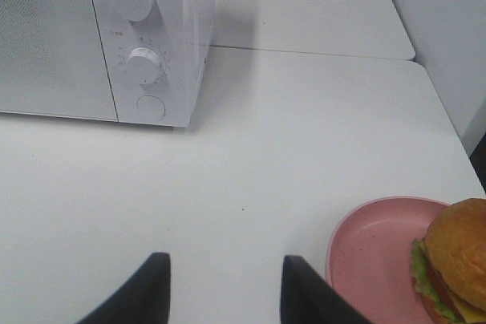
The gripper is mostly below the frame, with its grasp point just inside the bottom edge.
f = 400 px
The lateral shift required before the jaws line up with the pink plate located at (x=365, y=264) is 13cm right.
